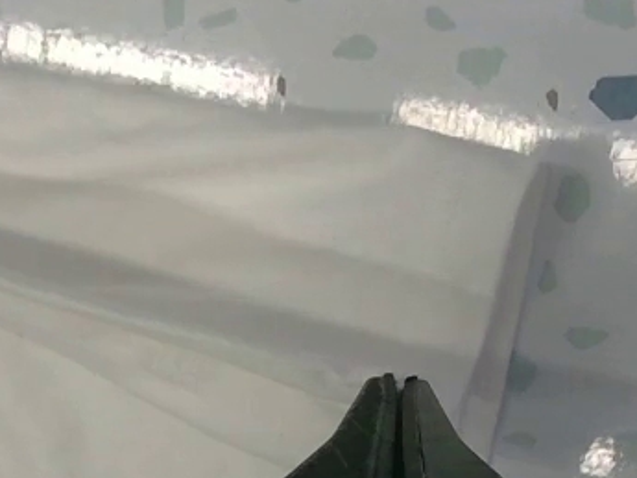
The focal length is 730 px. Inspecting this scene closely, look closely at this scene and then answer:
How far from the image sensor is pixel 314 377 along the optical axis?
0.208m

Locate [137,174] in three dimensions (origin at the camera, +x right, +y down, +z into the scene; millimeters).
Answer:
(-51, -18, 219)

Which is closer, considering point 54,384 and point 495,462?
point 495,462

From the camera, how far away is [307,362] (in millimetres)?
208

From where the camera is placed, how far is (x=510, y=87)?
186 mm

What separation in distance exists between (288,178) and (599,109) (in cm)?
8.4

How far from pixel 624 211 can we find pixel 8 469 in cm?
20.7

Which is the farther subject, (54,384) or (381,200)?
(54,384)

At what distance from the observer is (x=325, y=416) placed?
0.207 meters

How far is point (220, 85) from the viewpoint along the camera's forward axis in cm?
21.0

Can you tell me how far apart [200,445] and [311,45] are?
4.74 inches

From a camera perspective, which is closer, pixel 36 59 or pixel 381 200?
pixel 381 200

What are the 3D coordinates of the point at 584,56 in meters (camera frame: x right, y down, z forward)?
(0.066, -0.046, 0.180)

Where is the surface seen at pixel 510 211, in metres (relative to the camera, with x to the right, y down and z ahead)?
(0.050, -0.007, 0.187)

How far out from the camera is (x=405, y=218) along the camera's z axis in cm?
19.6

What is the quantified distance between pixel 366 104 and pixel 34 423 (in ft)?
0.478

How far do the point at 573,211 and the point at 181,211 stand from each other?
0.359 feet

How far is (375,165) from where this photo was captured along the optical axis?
0.649ft

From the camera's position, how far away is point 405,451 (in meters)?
0.101

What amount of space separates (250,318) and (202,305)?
0.050 ft

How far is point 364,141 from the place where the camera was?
19.8 centimetres
